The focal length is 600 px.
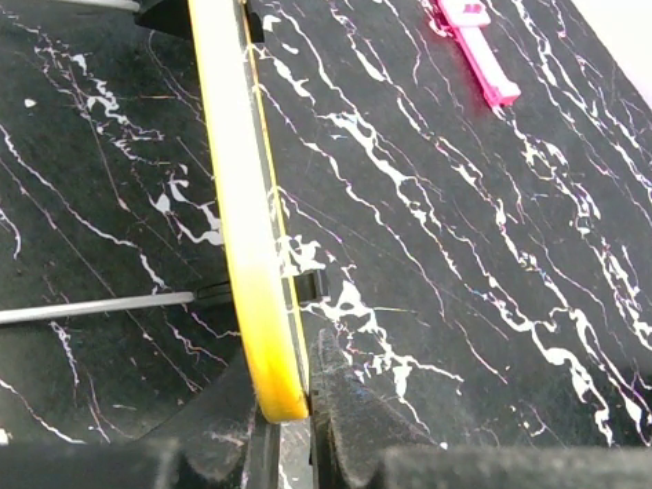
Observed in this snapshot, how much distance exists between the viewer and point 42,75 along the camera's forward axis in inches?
10.71

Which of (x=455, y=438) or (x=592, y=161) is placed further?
(x=592, y=161)

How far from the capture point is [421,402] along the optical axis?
1.073 feet

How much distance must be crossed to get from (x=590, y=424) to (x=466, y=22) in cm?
31.4

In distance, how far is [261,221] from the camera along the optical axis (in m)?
0.08

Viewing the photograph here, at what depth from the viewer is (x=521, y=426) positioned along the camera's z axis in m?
0.36

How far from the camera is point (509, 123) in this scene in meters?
0.48

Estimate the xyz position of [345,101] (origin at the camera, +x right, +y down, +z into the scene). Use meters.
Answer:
(0.012, -0.090, 0.383)

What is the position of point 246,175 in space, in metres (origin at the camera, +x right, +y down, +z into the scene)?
(-0.011, -0.009, 0.082)

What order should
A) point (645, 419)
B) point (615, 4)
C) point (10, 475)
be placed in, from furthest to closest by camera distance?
point (615, 4) > point (645, 419) > point (10, 475)

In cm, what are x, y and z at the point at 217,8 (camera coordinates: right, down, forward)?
(-1.6, -3.4, 8.8)

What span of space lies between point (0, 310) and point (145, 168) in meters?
0.10

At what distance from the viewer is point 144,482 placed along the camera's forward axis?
3.4 centimetres

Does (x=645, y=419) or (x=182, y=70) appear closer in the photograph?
(x=182, y=70)

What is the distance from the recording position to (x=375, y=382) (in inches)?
12.39

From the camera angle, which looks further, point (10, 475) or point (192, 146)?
point (192, 146)

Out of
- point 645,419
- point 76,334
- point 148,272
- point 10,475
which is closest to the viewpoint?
point 10,475

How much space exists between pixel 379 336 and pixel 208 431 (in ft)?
0.83

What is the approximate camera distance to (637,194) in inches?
22.17

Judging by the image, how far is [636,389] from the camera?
0.45 meters

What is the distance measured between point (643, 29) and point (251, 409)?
0.71m

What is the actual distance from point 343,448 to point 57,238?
8.27 inches

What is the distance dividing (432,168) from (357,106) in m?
0.07
